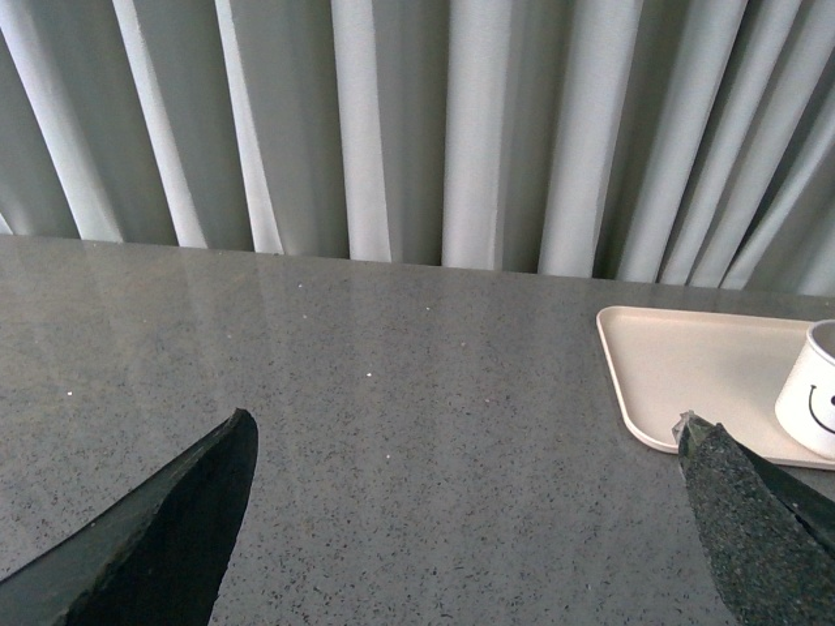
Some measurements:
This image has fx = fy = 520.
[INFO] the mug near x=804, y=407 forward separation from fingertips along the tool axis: 9.8 inches
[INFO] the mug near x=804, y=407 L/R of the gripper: Right
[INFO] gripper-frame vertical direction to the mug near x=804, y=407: Down
